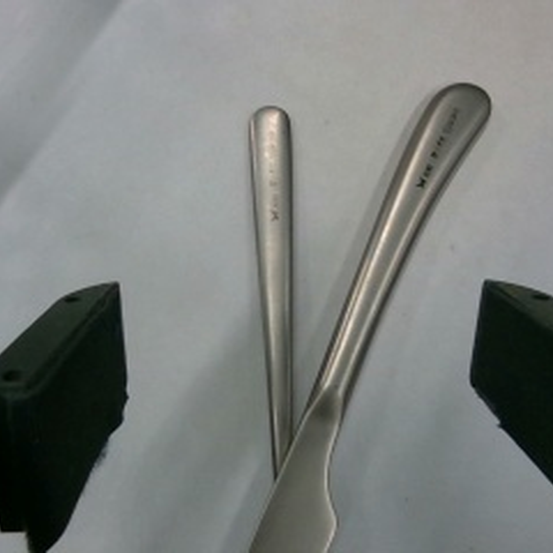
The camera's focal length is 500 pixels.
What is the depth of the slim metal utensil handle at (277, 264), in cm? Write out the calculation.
Actual size ≈ 10.6 cm
Edge pixels: (268, 107), (288, 445)
Apparent size = √((288 − 268)² + (445 − 107)²) = 339 px
Distance = focal length × actual size ÷ apparent size = 500 × 10.6 ÷ 339 = 15.6 cm
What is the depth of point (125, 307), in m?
0.16
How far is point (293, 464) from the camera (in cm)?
14.5
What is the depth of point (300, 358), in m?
0.15
